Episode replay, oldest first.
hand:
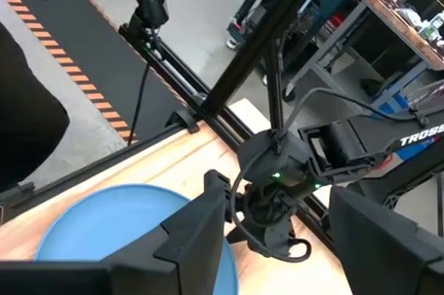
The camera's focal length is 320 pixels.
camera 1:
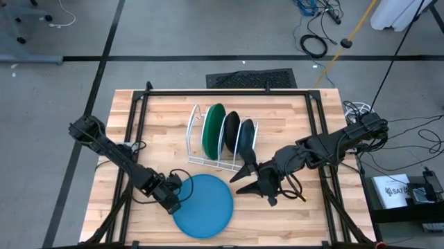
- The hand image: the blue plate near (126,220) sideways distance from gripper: 7.3 inches to the left
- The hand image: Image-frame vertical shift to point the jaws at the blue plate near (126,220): down
